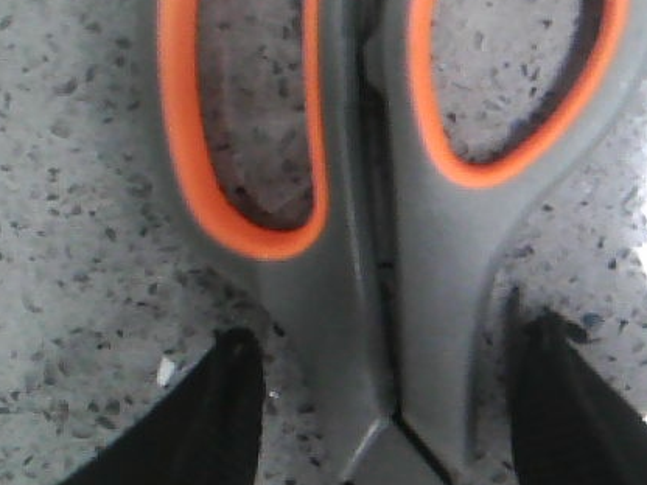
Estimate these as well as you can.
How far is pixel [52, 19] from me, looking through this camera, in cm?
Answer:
It's about 13.2 cm away.
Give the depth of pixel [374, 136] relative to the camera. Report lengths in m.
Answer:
Looks like 0.119 m.
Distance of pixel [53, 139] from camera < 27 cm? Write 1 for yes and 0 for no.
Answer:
1
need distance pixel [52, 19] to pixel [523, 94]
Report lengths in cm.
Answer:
About 8.0 cm.
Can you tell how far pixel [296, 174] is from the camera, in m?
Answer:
Roughly 0.130 m from the viewpoint.
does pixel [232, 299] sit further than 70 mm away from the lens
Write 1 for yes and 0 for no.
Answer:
1
